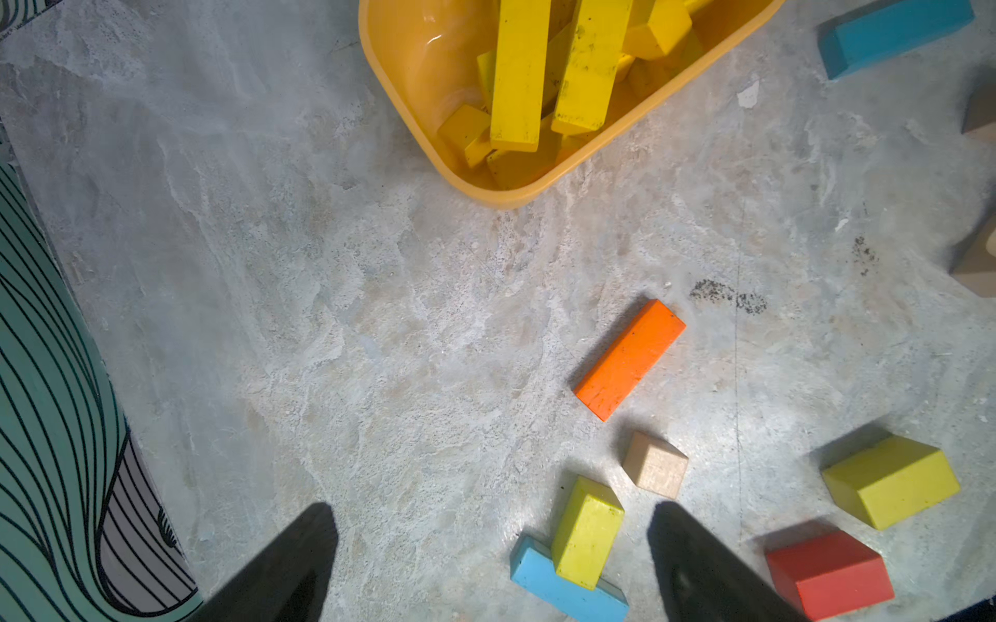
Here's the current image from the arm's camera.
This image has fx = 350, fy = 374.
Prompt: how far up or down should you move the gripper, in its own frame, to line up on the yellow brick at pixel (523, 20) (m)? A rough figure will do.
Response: The gripper's vertical error to the yellow brick at pixel (523, 20), expressed in its own frame, is 0.14 metres up.

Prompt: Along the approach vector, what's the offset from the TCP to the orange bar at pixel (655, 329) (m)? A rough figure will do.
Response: The orange bar at pixel (655, 329): 0.16 metres.

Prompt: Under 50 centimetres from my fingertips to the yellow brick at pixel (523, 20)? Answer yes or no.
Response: yes

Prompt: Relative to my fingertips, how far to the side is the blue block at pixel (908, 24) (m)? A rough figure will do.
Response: Something like 0.28 metres to the right.

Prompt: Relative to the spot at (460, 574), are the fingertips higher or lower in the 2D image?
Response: In the 2D image, the fingertips appear higher than the spot at (460, 574).

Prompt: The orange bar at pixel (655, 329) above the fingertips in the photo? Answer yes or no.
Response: Yes.

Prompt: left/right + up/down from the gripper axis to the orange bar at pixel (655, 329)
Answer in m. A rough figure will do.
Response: The in-plane displacement from the gripper axis to the orange bar at pixel (655, 329) amounts to 0.12 metres to the right and 0.03 metres down.

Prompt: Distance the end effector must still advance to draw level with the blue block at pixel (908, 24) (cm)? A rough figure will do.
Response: The blue block at pixel (908, 24) is 23 centimetres ahead.

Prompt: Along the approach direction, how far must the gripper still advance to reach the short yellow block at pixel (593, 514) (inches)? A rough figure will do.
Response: Roughly 4 inches.

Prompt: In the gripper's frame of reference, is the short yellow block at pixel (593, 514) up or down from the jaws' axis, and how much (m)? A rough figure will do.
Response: The gripper's vertical error to the short yellow block at pixel (593, 514), expressed in its own frame, is 0.13 metres down.

